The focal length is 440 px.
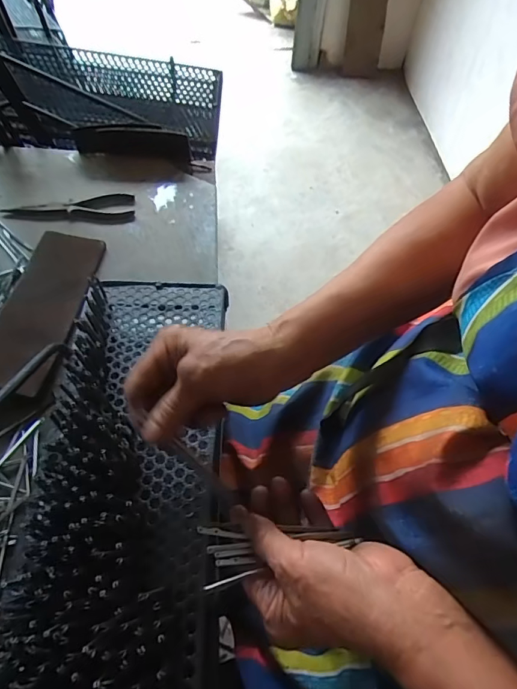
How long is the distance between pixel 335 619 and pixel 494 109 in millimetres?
1770

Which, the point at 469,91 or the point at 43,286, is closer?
the point at 43,286

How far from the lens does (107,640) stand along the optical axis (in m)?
0.26

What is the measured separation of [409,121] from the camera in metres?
1.83

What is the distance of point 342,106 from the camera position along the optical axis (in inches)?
75.15

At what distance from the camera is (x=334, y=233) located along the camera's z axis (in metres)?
1.41

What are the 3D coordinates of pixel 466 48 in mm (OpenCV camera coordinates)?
(677, -965, 1447)

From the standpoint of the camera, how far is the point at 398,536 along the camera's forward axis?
27.7cm

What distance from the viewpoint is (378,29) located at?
6.459 feet

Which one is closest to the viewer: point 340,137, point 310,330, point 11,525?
point 310,330

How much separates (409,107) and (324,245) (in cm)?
96.5

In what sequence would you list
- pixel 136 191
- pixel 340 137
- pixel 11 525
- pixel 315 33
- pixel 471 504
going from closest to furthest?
pixel 471 504, pixel 11 525, pixel 136 191, pixel 340 137, pixel 315 33

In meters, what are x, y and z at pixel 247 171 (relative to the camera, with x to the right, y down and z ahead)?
(-0.041, -0.632, 1.601)

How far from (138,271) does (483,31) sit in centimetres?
149.3

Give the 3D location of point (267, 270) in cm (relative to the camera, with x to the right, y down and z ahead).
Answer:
(2.8, -22.4, 131.8)

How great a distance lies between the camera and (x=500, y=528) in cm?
21.8

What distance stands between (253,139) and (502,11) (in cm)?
86.0

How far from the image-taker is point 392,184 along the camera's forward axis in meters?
1.59

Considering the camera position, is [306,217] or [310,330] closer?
[310,330]

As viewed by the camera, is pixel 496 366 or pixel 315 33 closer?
pixel 496 366

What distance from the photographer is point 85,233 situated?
2.053 feet

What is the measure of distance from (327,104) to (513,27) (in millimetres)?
744

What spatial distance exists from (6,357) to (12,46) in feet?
2.08
